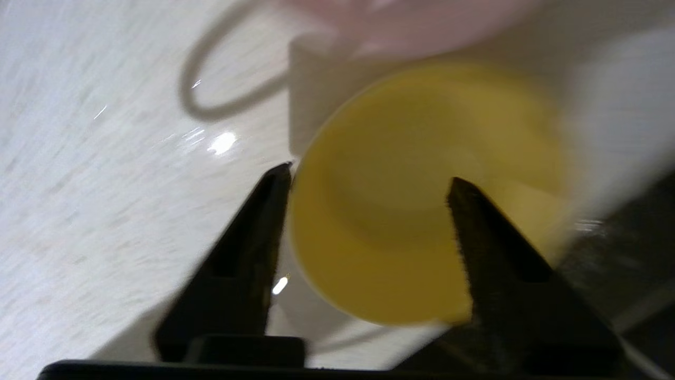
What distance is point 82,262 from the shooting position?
0.638 ft

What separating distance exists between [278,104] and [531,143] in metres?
0.13

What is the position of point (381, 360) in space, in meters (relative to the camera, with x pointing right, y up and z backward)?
(0.033, -0.126, -0.261)

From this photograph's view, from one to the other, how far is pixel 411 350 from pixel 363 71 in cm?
20.4

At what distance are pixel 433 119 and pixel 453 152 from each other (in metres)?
0.02

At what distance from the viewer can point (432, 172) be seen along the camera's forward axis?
0.19 meters

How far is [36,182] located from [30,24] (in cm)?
7.5

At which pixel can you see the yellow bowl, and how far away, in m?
(401, 211), 0.199 m

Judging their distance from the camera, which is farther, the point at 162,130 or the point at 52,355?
the point at 52,355

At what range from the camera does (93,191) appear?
17.7 cm

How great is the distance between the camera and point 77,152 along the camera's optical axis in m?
0.17

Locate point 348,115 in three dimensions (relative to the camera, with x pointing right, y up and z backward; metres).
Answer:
(0.005, 0.039, -0.170)

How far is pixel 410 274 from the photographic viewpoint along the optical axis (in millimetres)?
187

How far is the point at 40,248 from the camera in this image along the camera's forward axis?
0.19 m

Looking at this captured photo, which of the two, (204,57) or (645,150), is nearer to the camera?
(204,57)

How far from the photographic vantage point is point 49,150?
0.543 feet

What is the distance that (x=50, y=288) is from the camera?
7.87 inches
